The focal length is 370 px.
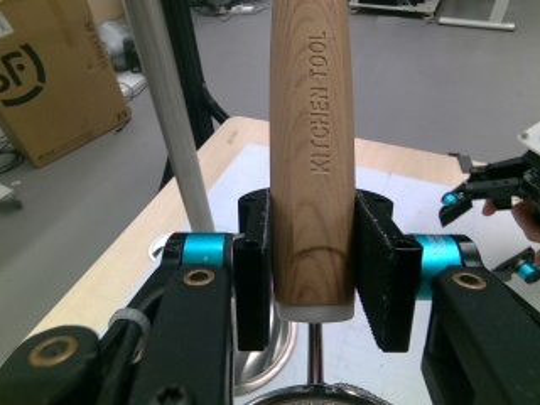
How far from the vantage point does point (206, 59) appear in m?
2.54

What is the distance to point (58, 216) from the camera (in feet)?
4.92

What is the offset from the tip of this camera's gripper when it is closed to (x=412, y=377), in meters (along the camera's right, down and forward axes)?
(0.132, 0.169, 0.252)

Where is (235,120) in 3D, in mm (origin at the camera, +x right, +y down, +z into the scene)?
(-72, -171, 767)

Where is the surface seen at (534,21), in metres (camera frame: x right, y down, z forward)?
(2.010, -1.382, 2.727)

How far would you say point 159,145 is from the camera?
183.1 cm

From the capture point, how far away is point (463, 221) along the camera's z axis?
50.8cm

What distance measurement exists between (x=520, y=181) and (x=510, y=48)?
2656 mm

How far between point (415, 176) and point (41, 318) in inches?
47.18

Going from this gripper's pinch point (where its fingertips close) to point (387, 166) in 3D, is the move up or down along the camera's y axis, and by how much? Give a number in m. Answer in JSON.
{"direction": "up", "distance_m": 0.070}

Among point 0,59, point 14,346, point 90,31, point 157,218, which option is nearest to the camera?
point 157,218

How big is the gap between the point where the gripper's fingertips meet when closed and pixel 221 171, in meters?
0.55

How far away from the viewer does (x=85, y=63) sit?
5.587 feet

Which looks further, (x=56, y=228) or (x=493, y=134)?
(x=493, y=134)

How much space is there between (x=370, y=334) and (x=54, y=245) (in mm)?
1355

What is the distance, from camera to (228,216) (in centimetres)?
54.1

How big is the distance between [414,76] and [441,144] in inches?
27.37

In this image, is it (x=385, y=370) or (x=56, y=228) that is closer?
(x=385, y=370)

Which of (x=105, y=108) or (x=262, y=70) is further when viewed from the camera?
(x=262, y=70)

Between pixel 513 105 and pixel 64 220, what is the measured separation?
87.88 inches

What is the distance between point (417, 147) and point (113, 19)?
93.80 inches

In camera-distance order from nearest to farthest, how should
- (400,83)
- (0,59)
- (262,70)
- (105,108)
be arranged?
(0,59) → (105,108) → (400,83) → (262,70)

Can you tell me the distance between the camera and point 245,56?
2.55m

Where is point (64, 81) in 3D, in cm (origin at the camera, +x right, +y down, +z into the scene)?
(-92.9, -54.7, 166.8)

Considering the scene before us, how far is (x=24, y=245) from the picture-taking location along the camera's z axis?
4.592 ft

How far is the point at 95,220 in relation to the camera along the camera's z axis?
4.845 ft

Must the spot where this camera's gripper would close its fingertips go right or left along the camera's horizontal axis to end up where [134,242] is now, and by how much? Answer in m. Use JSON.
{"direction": "left", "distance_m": 0.210}
